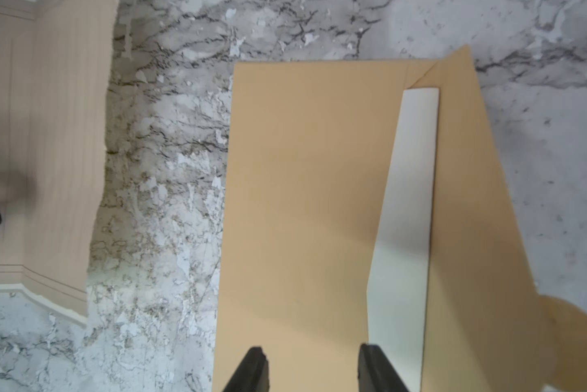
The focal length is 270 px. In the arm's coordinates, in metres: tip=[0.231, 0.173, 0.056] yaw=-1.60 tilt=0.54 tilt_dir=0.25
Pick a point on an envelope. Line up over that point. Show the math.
Envelope: at (304, 199)
Spot straight below the gripper: (322, 320)
Error right in the image: about -0.009 m
Error up in the image: about 0.058 m
Image right, in the arm's axes = (cos(yaw), sin(yaw)) = (cos(-1.60), sin(-1.60)) = (-0.029, -1.000)
Image up, in the arm's axes = (-sin(yaw), cos(yaw)) = (1.000, -0.029)
Move = error right * image right + error up * image up = -0.009 * (-0.029, -1.000) + 0.058 * (1.000, -0.029) = (0.058, 0.007) m
New position = tip + move = (0.231, 0.173) + (0.058, 0.007) = (0.289, 0.180) m
Distance to move = sqrt(0.058^2 + 0.007^2) = 0.058 m
Lined up to begin with (within 0.02 m)? 0.058 >= 0.02, so no
